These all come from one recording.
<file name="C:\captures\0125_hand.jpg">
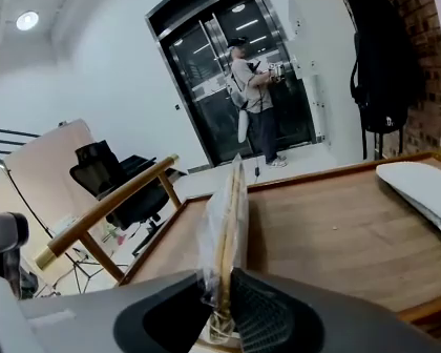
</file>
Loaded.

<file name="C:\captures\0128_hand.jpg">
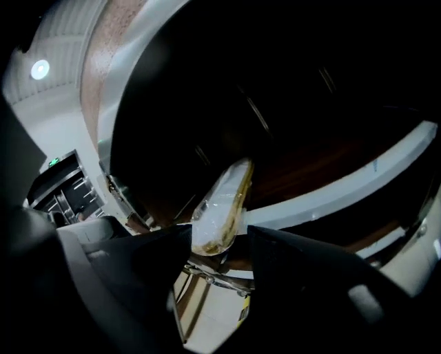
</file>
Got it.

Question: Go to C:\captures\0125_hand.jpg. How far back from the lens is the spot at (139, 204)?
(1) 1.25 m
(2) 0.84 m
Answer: 1

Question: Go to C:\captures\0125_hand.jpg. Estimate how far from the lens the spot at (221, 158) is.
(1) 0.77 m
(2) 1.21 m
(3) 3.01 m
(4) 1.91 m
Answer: 3

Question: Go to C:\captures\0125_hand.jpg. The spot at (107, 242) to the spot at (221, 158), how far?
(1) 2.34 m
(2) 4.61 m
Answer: 1

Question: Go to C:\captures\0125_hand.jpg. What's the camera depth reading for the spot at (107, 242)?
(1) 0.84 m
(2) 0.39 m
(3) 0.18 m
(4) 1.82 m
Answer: 4

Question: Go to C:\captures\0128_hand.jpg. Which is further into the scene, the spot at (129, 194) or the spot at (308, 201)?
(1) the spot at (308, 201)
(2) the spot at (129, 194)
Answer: 2

